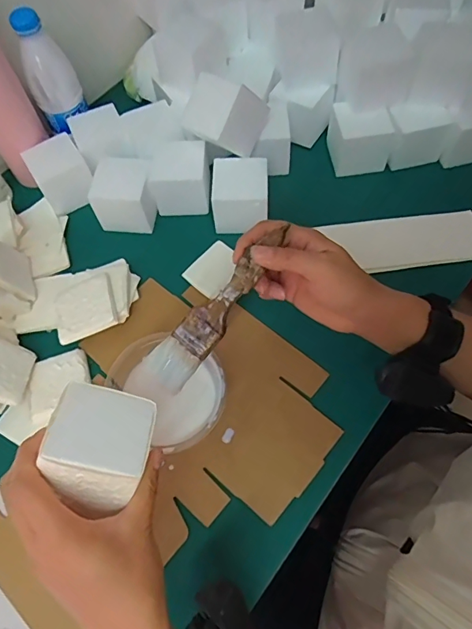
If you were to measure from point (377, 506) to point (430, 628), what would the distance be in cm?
24.5

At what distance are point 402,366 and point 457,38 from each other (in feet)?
1.456

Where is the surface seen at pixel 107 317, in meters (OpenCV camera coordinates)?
(-0.143, 0.004, 0.502)

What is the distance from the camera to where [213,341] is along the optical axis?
0.392 metres

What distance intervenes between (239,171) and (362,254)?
0.177 meters

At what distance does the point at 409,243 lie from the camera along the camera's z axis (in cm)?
54.5

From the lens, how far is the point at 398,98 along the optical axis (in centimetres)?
55.2

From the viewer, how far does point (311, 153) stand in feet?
2.062

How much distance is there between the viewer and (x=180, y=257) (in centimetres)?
60.4

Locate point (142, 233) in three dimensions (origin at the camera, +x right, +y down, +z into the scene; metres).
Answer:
(-0.123, -0.105, 0.592)

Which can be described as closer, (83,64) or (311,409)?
(311,409)

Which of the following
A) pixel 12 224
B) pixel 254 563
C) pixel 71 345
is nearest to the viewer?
pixel 254 563

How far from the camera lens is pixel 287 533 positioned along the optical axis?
1.398 feet

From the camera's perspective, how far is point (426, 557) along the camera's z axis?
0.310 meters

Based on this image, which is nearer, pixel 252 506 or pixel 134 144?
pixel 252 506

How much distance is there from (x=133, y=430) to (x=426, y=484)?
33.9 centimetres

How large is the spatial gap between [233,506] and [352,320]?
0.701 ft

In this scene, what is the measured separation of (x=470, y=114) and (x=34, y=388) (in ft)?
1.987

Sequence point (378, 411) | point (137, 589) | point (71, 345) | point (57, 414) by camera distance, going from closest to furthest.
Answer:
point (137, 589)
point (57, 414)
point (378, 411)
point (71, 345)

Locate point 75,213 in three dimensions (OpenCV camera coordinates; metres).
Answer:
(-0.208, -0.131, 0.586)

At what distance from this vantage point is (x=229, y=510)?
437 millimetres

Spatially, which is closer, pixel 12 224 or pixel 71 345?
pixel 71 345

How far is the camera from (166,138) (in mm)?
573
